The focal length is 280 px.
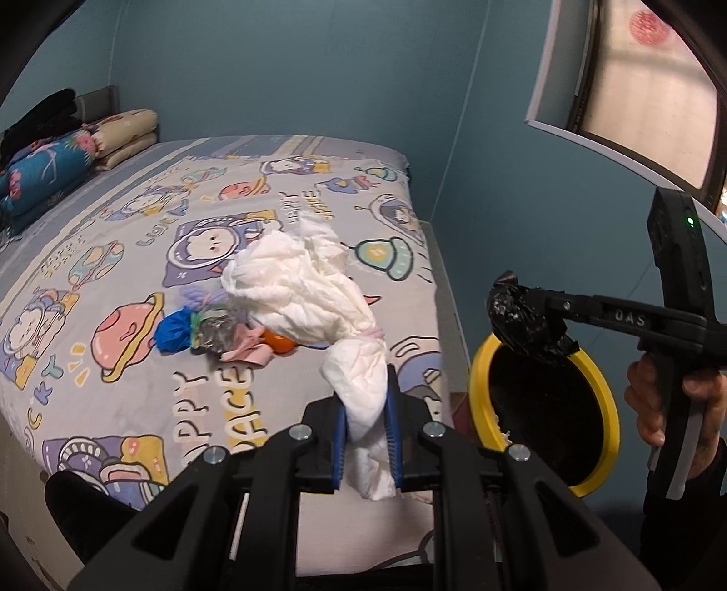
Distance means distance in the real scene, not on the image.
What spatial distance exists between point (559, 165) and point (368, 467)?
83.9 cm

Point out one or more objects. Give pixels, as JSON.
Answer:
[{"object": "window", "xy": [636, 91]}]

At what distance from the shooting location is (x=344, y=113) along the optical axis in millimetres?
1371

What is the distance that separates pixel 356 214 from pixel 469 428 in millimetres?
556

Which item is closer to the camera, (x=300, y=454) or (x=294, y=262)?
(x=300, y=454)

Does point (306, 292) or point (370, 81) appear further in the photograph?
point (370, 81)

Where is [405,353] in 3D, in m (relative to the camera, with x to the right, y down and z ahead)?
(0.058, 0.062, 0.382)

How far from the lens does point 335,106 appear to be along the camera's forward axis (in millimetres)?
1335

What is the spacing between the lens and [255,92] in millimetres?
1241

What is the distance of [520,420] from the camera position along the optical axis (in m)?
0.448

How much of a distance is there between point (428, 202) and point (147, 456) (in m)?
1.891

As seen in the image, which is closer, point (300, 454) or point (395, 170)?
point (300, 454)

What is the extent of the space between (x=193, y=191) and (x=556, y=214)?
3.482 feet

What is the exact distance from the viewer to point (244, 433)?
0.871 feet

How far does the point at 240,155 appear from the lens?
1.021m

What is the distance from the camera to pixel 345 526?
0.213 metres

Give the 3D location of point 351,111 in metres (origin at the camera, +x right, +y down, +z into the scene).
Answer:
(-0.077, -1.176, 1.358)

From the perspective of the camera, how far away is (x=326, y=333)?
0.114 meters
